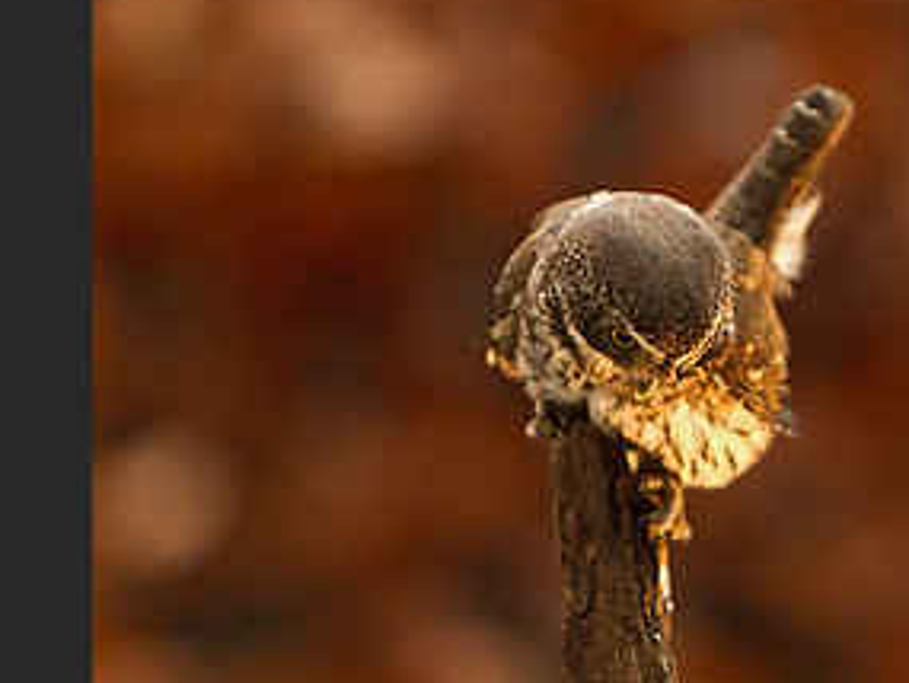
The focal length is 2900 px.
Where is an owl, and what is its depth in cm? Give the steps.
Pixel: (671, 307)
Endpoints: (550, 432), (849, 103)
Apparent span = √((849 - 550)² + (432 - 103)²) = 445 px
Real span ≈ 13.8 cm
Distance = focal length × real span / apparent span = 2900 × 13.8 / 445 = 89.9 cm
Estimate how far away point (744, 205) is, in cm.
95.5
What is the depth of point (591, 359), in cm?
88.6
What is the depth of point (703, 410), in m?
0.92
